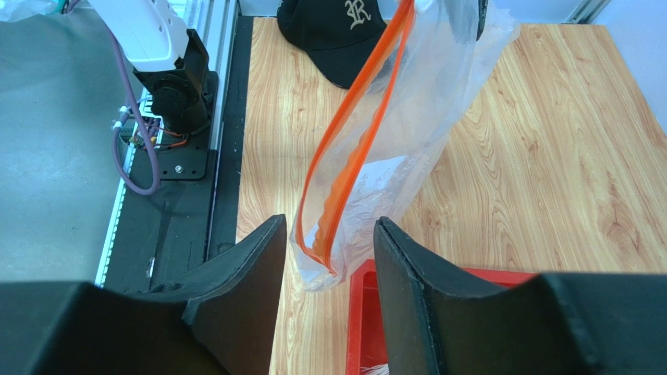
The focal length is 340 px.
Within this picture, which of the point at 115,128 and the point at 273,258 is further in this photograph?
the point at 115,128

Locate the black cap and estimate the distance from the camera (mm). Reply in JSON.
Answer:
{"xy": [337, 32], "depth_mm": 551}

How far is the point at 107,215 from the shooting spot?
45.0 centimetres

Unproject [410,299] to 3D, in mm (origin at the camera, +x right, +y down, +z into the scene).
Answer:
(20, 27, 81)

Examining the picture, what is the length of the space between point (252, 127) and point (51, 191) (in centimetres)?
29.1

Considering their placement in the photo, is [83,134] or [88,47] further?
[88,47]

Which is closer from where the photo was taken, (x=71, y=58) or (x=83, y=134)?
(x=83, y=134)

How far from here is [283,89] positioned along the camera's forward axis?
562 millimetres

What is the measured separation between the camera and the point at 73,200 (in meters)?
0.46

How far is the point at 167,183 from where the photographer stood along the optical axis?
473mm

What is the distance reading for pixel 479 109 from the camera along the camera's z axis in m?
0.57

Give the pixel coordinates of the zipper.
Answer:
(352, 129)

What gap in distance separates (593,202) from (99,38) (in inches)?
33.76

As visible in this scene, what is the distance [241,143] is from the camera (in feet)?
1.70

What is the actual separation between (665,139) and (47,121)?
3.272 ft

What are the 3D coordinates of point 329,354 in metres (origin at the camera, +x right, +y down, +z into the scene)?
(0.001, 0.200, 0.397)

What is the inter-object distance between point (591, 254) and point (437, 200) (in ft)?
0.74

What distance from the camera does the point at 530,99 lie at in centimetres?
58.1

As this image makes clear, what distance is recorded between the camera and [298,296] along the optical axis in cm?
42.3
